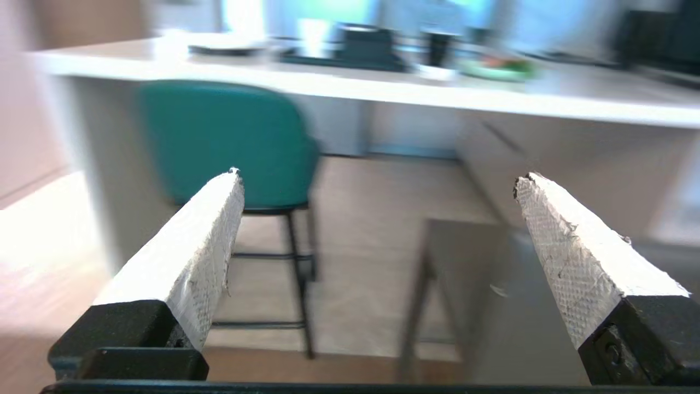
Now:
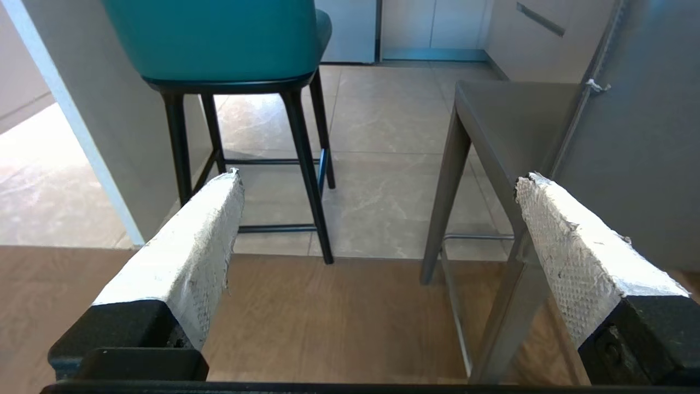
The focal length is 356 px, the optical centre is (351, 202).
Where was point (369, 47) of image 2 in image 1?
[354, 142]
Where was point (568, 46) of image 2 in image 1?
[524, 164]
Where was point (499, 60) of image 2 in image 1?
[469, 162]
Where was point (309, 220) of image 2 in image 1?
[293, 315]
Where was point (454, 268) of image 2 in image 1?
[425, 368]
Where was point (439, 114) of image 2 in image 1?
[416, 210]
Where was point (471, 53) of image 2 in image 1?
[444, 152]
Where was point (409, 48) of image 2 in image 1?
[391, 145]
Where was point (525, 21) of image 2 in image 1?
[490, 134]
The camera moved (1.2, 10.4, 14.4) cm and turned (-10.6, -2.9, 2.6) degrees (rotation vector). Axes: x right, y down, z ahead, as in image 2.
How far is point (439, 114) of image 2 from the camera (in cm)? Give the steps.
Match in image 1: (416, 210)
Lens distortion: small
Without the rotation = (416, 210) rotated by (10.6, 2.9, -2.6) degrees = (435, 140)
Parallax in y = 140 − 114 = 26 px
Pixels from centre = 140 − 202 = -62 px
Depth = (focal length × move down − pixels from centre × move ahead) / parallax = (356 × 10.4 − (-62) × 14.4) / 26 = (3702.4 − (-892.8)) / 26 = 4595.2 / 26 = 176.7 cm
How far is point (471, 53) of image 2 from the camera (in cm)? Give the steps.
Match in image 1: (444, 152)
Lens distortion: small
Without the rotation = (444, 152) rotated by (10.6, 2.9, -2.6) degrees = (464, 76)
Parallax in y = 76 − 53 = 23 px
Pixels from centre = 76 − 202 = -126 px
Depth = (focal length × move down − pixels from centre × move ahead) / parallax = (356 × 10.4 − (-126) × 14.4) / 23 = (3702.4 − (-1814.4)) / 23 = 5516.8 / 23 = 239.9 cm
